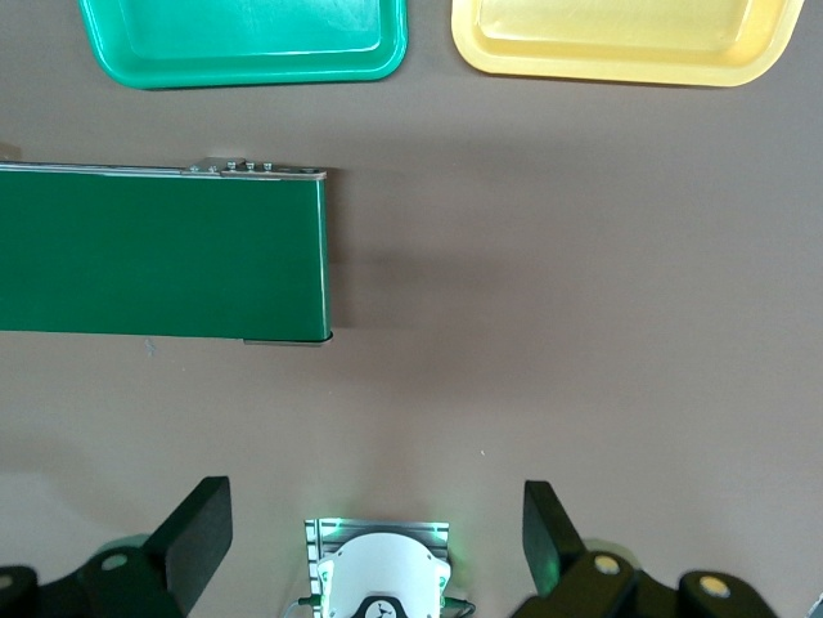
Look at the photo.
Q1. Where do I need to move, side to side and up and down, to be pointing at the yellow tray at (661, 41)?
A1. 8.6 inches to the right; 10.0 inches up

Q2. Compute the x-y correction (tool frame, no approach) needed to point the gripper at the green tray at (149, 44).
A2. 8.2 inches to the left; 9.9 inches up

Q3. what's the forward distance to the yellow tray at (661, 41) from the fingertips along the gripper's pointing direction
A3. 10.8 inches

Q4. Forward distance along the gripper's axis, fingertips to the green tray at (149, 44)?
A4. 11.1 inches

